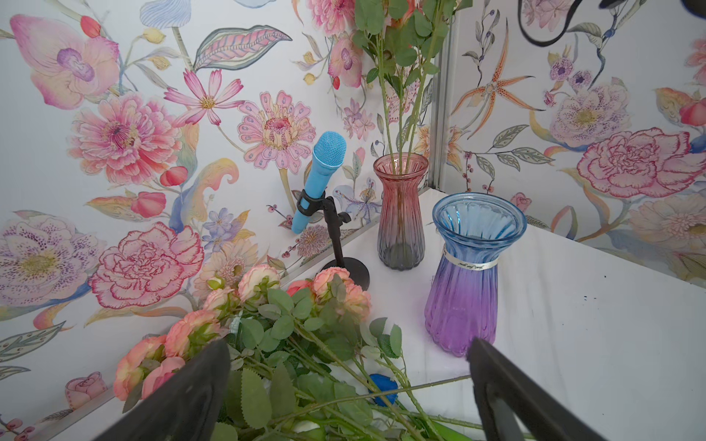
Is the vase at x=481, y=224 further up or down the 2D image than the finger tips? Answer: up
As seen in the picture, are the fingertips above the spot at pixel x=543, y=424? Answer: yes
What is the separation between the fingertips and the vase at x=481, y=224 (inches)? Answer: 11.4 inches
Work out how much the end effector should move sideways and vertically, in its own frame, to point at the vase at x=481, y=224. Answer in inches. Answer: 6.8 inches to the right; 2.7 inches down
